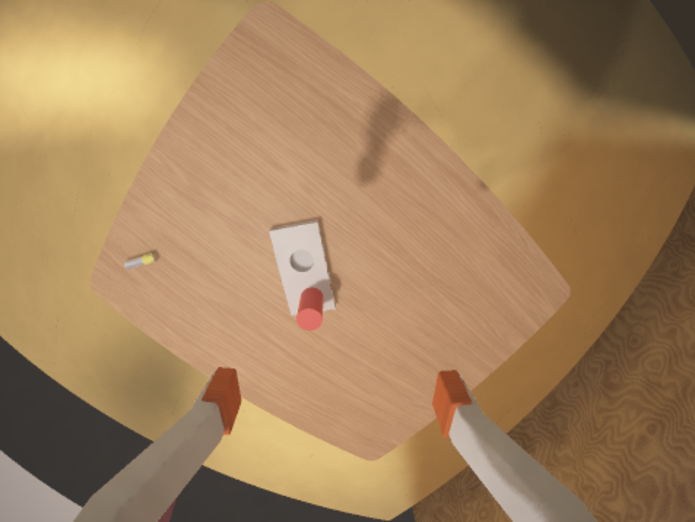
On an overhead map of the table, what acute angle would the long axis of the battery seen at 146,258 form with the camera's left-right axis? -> 13°
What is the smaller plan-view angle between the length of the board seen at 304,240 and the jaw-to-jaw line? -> 79°
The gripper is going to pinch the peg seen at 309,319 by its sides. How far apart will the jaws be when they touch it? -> 2.4 cm
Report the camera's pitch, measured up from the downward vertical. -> 22°
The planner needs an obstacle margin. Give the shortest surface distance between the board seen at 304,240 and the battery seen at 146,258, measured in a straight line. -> 13.6 cm
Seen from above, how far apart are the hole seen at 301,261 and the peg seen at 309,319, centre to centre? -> 4.2 cm
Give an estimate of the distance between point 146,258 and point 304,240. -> 17.9 cm
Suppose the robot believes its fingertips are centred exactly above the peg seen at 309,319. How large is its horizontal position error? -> 6.7 cm
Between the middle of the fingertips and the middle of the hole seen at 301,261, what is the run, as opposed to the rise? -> 3.9 cm
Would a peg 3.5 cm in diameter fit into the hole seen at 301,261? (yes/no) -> no
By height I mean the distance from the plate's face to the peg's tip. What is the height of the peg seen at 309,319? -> 4.4 cm
